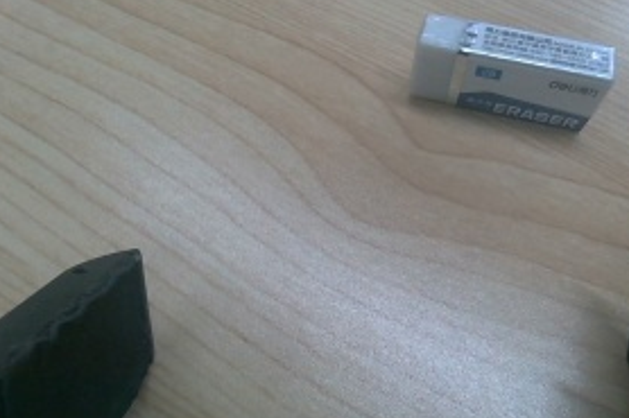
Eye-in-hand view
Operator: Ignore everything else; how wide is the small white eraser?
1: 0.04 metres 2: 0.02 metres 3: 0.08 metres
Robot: 2
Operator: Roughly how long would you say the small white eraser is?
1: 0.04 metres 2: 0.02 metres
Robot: 1
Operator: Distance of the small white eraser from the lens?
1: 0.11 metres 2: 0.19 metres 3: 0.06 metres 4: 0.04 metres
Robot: 1
